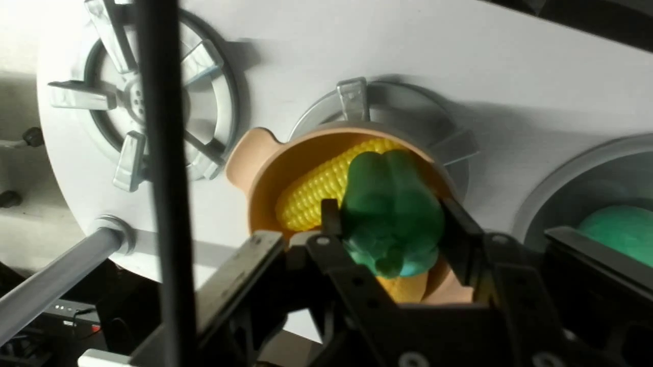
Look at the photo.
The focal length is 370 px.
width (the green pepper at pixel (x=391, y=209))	41 mm
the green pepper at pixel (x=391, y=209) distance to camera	150 mm
